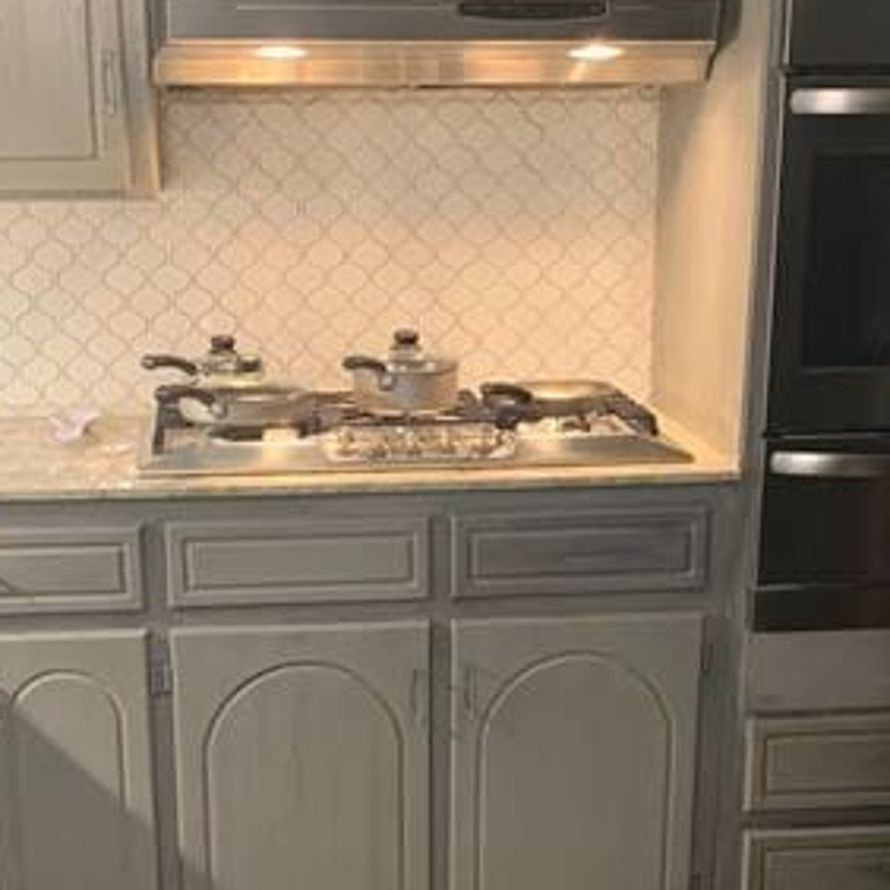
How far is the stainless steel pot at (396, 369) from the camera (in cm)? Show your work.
Edges: (343, 369), (459, 369)
Physical size: about 21.0 cm
Apparent size = 459 - 343 = 116 px
Focal length: about 1780 px
Distance = focal length * physical size / apparent size = 1780 * 21.0 / 116 = 322.2 cm
